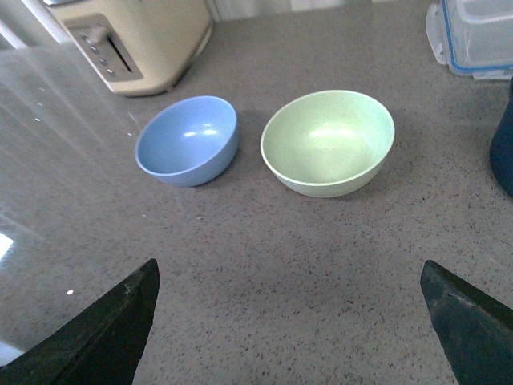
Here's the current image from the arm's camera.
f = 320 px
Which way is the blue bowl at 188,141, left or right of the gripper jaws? left
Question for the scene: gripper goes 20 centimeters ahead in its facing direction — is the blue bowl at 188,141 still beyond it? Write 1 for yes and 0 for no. 1
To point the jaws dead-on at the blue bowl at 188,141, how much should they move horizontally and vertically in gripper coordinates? left by 10.2 centimeters, then down by 8.4 centimeters
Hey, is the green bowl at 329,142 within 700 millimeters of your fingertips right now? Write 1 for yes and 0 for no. 1
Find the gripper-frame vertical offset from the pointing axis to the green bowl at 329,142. down by 6.2 centimeters
